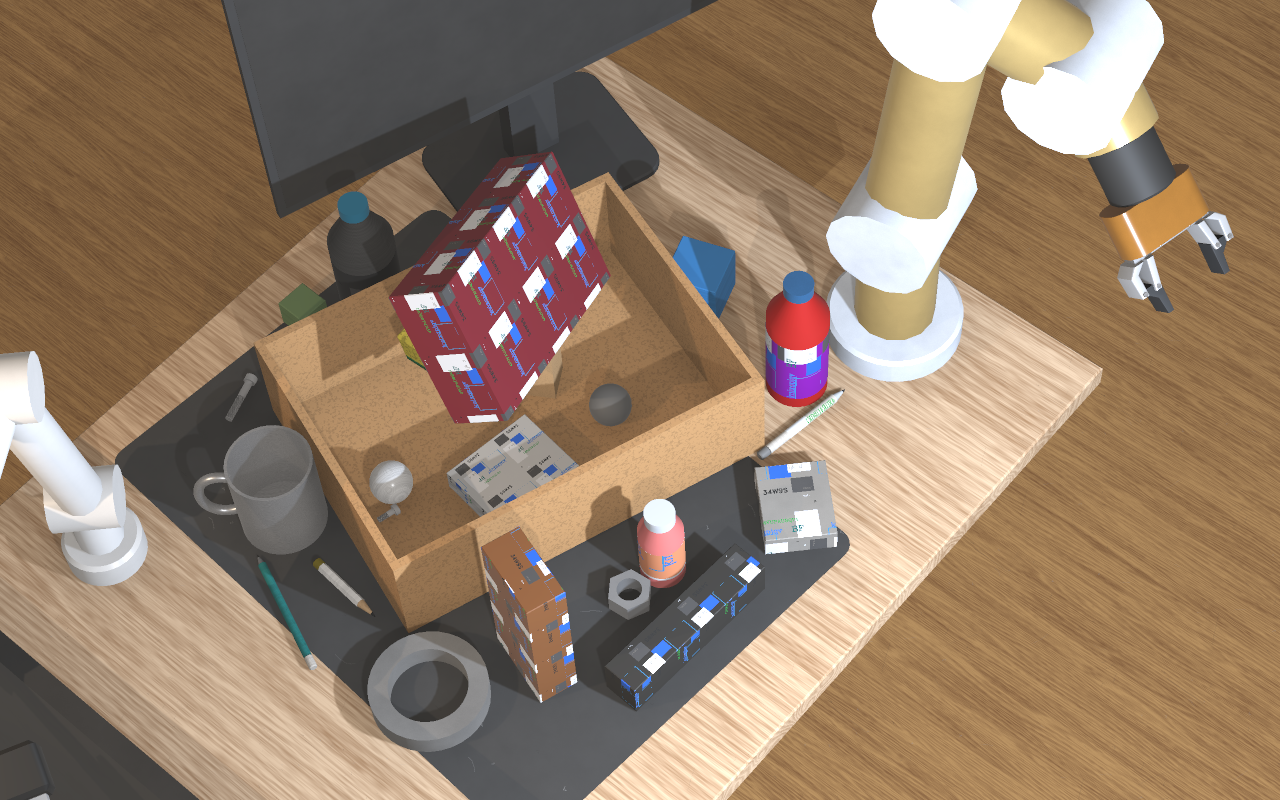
### depth from camera for the spot at (249, 503)
[1] 4.49 m
[2] 16.22 m
[3] 2.36 m
[4] 8.53 m
[3] 2.36 m

### Camera-to-spot at (1004, 65) range?
[1] 2.14 m
[2] 0.54 m
[3] 1.35 m
[4] 0.85 m
[1] 2.14 m

### Of the two, the spot at (821, 81) and the box located at (685, 627), which is closest to the camera?
[1] the box located at (685, 627)
[2] the spot at (821, 81)
[1] the box located at (685, 627)

### Q: distance between the box located at (685, 627) and the pen located at (286, 614)?
[1] 0.39 m
[2] 0.08 m
[3] 0.18 m
[1] 0.39 m

### Camera-to-spot at (293, 541) range?
[1] 2.42 m
[2] 1.14 m
[1] 2.42 m

### Report the depth value at the mug located at (271, 489).
[1] 2.47 m
[2] 1.47 m
[3] 4.15 m
[1] 2.47 m

### Not the pixel distance, the real one: how far is the spot at (462, 508) from the mug located at (271, 489)?
[1] 0.32 m
[2] 0.19 m
[2] 0.19 m

